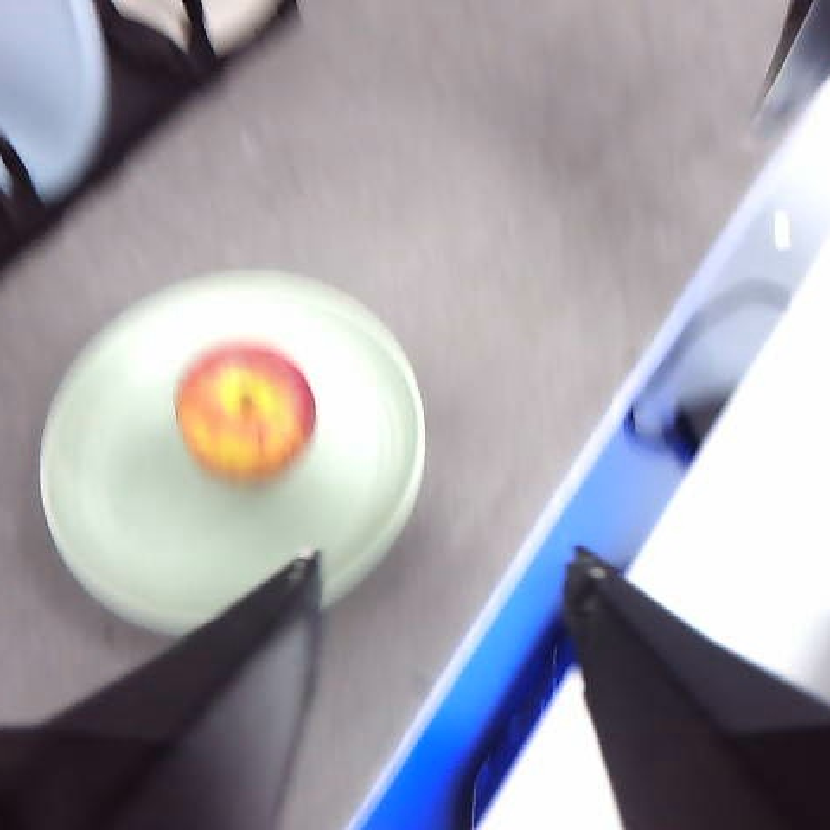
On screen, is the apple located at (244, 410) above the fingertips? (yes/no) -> yes
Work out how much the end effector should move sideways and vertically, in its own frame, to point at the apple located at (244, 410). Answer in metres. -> left: 0.098 metres and down: 0.060 metres
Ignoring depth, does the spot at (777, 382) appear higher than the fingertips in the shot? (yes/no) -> yes
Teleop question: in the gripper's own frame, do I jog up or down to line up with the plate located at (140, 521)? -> down
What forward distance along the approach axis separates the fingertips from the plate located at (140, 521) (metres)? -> around 0.262 metres
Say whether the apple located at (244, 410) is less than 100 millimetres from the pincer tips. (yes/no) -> no
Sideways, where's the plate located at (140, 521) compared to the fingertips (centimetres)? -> left: 16.3 centimetres
